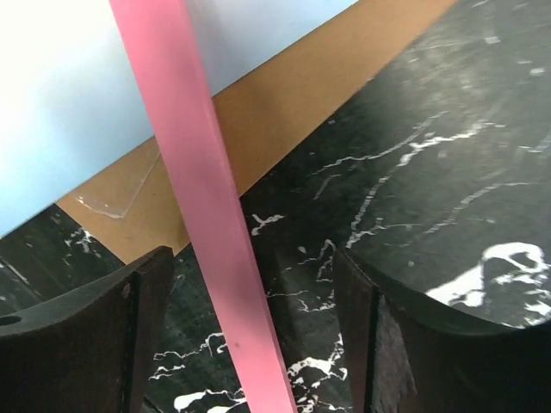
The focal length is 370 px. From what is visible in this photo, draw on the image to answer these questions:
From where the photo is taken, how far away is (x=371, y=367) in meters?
0.09

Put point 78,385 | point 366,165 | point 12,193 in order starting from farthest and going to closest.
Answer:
point 12,193
point 366,165
point 78,385

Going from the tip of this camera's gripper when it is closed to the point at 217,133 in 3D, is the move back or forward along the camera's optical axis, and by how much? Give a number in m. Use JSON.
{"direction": "back", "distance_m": 0.027}

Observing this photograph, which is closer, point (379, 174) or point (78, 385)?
point (78, 385)

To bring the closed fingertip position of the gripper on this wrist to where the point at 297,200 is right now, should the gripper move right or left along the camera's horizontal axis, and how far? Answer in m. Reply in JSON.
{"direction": "right", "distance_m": 0.019}

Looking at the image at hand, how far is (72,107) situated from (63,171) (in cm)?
2.9

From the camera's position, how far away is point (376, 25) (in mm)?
116

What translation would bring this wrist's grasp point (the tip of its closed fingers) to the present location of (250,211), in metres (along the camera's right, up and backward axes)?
(0.000, 0.017, -0.005)

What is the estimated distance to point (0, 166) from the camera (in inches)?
6.30

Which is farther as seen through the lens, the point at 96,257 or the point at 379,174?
the point at 96,257

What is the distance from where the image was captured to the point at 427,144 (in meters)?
0.13

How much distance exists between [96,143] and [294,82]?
0.08 metres

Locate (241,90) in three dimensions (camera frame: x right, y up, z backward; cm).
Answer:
(-1.2, 4.0, -13.0)

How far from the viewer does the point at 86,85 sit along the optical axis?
13.8cm

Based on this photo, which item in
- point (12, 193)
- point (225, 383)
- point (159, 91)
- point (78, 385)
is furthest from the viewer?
point (225, 383)

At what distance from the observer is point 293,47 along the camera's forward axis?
12.2 centimetres

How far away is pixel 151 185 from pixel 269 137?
5.4cm

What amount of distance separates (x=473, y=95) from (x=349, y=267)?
2.74 inches

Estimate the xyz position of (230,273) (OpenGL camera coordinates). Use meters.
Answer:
(-0.017, -0.025, -0.140)

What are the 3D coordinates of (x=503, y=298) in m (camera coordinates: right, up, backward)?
(0.093, -0.037, -0.152)

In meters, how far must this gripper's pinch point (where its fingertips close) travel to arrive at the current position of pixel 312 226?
0.03

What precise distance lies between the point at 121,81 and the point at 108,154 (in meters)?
0.03

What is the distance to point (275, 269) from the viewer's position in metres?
0.16

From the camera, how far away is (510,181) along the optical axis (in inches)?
5.20

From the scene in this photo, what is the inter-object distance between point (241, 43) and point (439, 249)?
0.11 m

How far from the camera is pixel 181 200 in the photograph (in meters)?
0.13

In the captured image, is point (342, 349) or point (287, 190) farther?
point (342, 349)
